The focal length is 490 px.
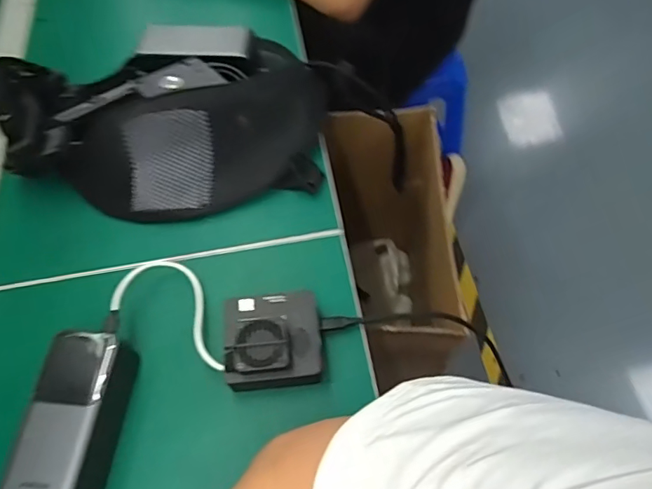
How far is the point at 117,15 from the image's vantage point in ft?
2.15

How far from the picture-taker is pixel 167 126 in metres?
0.47

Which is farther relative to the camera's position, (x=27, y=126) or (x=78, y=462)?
(x=27, y=126)

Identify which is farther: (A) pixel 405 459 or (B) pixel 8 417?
(B) pixel 8 417

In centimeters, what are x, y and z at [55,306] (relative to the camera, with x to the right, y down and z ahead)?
(-25.8, 5.9, 46.7)

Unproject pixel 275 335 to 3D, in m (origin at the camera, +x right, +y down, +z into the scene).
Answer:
(-0.040, 0.071, 0.383)

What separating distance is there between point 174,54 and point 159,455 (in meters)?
0.40

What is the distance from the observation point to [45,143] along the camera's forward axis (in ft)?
1.57

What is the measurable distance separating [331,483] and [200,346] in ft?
0.58

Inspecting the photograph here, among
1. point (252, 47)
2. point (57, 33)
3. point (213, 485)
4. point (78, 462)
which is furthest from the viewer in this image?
point (57, 33)

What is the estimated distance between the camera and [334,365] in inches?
16.34

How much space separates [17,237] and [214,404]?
0.27 meters

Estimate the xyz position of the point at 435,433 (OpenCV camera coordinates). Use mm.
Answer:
(52, 90, 233)

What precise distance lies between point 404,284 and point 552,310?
0.68 meters

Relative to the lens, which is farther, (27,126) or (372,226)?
(372,226)

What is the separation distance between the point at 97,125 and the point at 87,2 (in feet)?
1.00

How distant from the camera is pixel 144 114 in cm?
46.3

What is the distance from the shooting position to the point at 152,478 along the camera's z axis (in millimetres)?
390

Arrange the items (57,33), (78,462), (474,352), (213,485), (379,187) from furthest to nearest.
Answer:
(474,352), (379,187), (57,33), (213,485), (78,462)

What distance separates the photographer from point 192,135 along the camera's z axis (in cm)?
47.7

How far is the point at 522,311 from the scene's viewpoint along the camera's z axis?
1636mm

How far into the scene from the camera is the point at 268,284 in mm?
451

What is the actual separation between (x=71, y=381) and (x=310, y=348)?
18.0 cm
